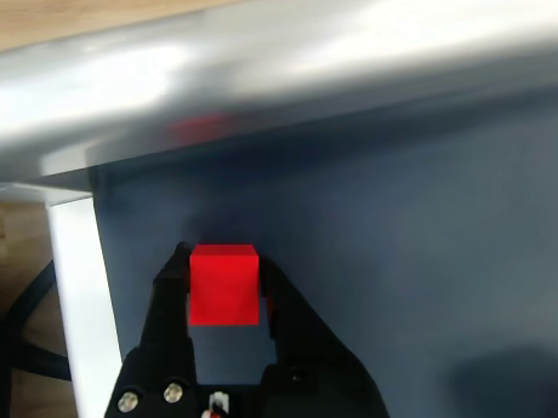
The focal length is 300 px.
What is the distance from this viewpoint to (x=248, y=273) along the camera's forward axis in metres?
0.131

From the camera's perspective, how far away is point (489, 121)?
0.582ft

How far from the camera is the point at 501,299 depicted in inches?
6.84

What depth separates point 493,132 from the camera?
177 millimetres

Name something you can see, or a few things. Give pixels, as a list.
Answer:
- red cube (225, 286)

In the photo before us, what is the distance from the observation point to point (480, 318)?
17.3cm

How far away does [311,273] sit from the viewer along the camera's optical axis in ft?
0.522

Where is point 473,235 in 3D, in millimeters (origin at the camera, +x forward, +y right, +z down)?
(171, 98, 13)

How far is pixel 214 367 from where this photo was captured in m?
0.154

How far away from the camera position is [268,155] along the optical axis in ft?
0.525

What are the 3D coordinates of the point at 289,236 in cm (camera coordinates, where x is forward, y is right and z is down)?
(15.8, 0.5, 1.4)
